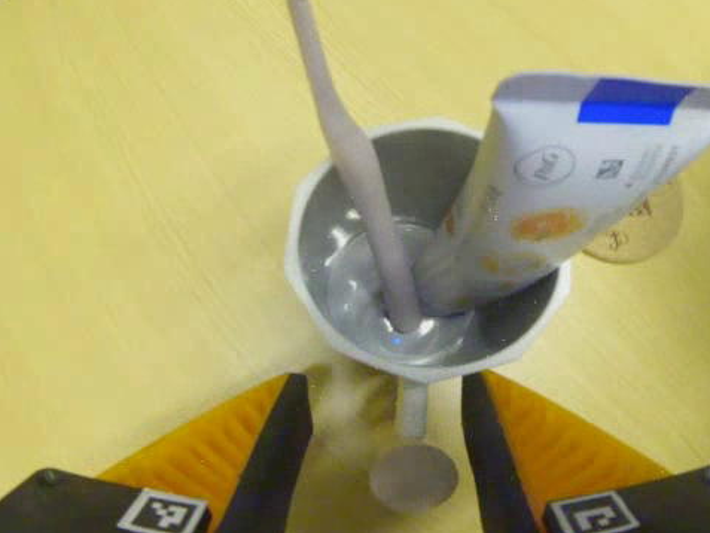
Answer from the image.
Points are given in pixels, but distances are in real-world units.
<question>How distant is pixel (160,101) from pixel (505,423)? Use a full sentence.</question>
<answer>Pixel (160,101) lies at a distance from pixel (505,423) of about 24.8 centimeters.</answer>
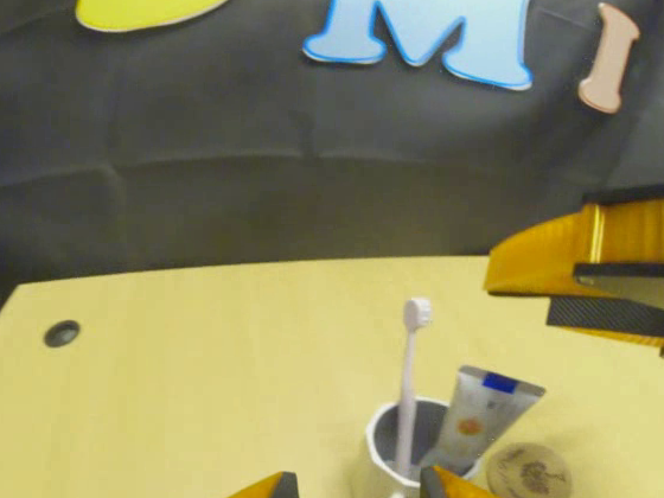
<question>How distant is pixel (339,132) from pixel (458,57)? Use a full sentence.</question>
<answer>Pixel (339,132) lies at a distance from pixel (458,57) of about 26.0 centimeters.</answer>
